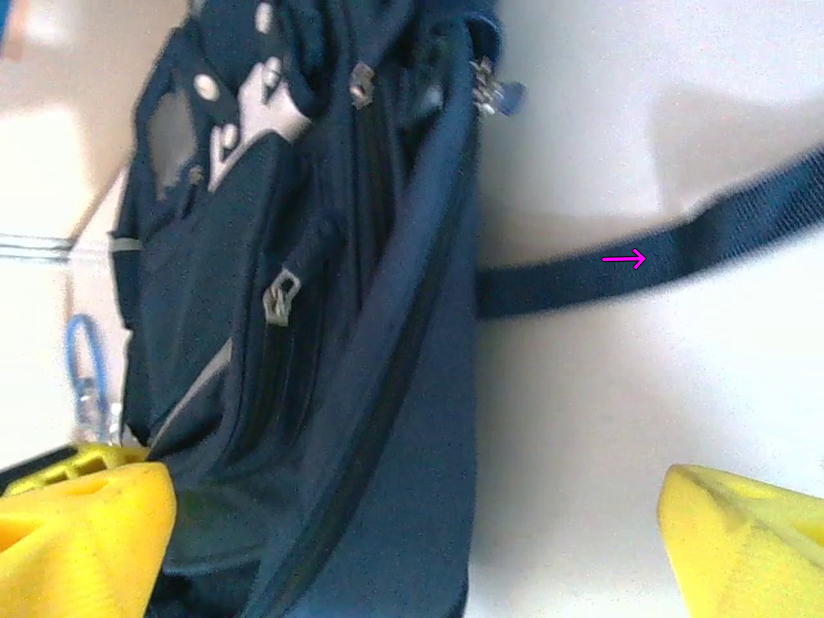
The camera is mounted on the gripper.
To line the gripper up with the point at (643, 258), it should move 90 mm to the right and 1 mm up.
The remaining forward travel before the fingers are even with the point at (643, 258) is 119 mm.
